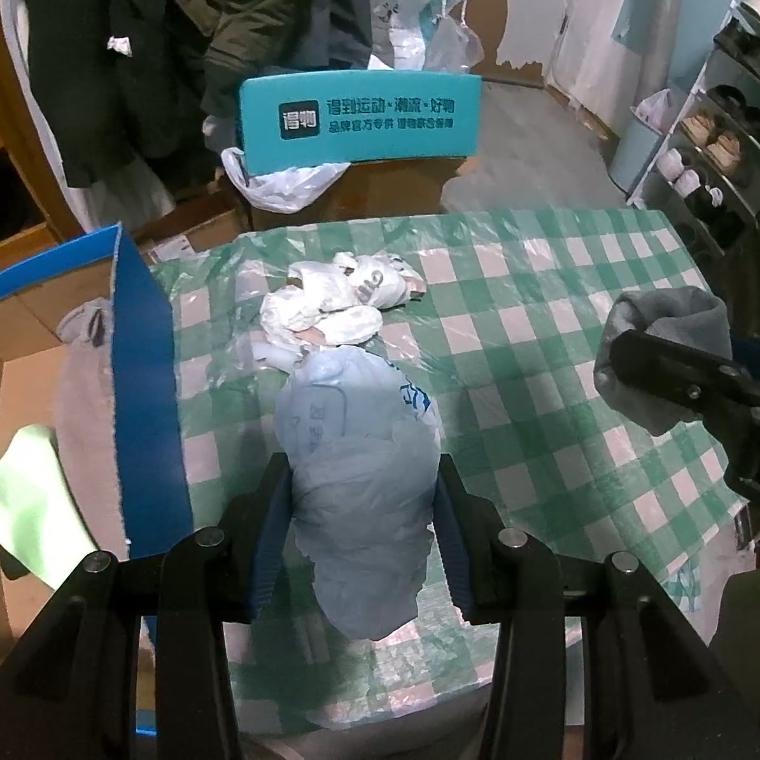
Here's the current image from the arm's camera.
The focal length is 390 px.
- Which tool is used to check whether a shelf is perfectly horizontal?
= A spirit level.
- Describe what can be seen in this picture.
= Black gripper jaws hold a bundled pale plastic bag over a table with a green and white checked cover, with another gripper holding a grey cloth on the right, an open box on the left, and clothes, boxes and shoes in the background.
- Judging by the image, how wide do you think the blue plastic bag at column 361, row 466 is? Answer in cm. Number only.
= 4.1
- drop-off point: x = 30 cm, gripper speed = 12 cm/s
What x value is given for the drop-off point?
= The x value for the drop-off point is 30 cm.
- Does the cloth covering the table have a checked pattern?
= Yes, it does.
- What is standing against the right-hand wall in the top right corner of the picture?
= It is a rack holding several pairs of shoes.
